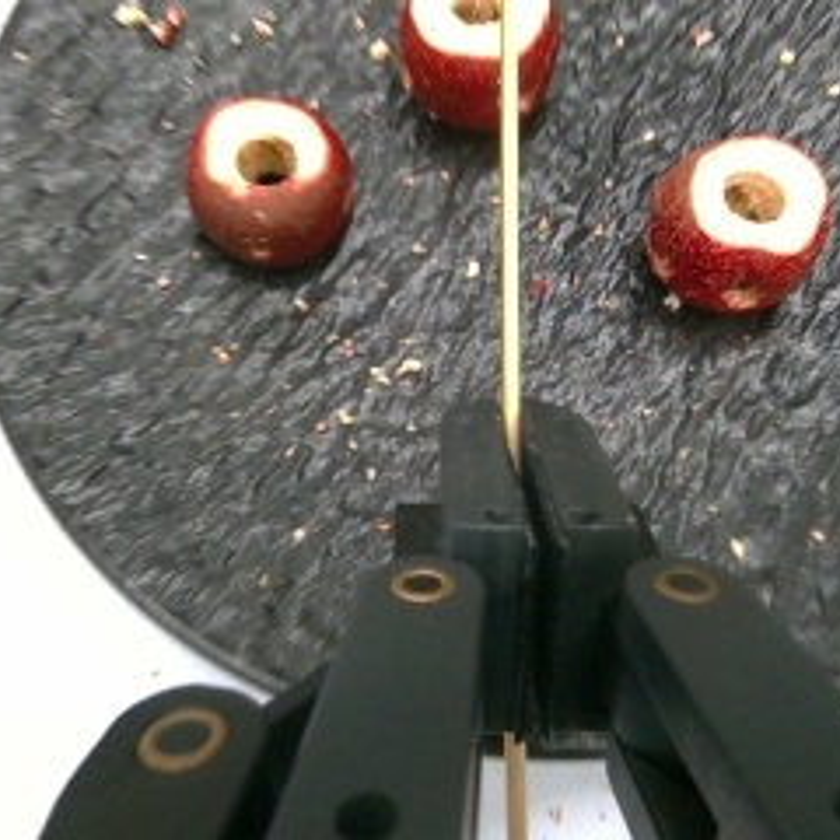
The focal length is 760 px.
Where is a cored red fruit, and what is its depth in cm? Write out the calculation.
Pixel: (271, 176)
Edge pixels: (269, 99), (269, 267)
Span in the image = 267 - 99 = 168 px
Real span: about 2.9 cm
Distance = focal length * real span / span in the image = 760 * 2.9 / 168 = 13.1 cm
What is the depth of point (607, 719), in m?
0.08
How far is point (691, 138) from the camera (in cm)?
15.4
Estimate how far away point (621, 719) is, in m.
0.07
